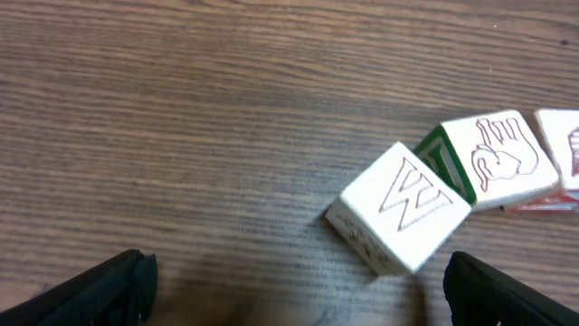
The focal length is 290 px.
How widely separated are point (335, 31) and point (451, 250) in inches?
4.71

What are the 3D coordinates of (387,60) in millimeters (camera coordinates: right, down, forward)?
(50, -53, 151)

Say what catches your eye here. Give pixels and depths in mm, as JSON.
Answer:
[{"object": "hand drawing", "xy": [502, 157], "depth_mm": 97}]

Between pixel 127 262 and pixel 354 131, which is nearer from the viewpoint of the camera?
pixel 127 262

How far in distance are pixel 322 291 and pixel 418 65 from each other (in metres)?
0.12

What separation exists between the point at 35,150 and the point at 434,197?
157mm

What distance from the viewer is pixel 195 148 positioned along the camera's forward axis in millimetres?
127

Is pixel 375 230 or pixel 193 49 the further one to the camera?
pixel 193 49

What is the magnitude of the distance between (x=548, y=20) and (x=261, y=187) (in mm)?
191

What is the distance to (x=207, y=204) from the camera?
117 mm

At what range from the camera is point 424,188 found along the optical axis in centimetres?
9.2

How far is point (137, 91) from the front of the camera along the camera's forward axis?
0.14 metres

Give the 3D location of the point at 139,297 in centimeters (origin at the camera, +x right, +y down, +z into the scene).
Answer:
(-4.9, 4.3, 9.4)

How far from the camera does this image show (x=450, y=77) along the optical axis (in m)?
0.15

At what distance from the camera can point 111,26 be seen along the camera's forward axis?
0.15m

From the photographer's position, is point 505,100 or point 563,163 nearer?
point 563,163

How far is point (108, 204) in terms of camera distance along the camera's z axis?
116 millimetres

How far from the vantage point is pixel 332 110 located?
13.7 cm
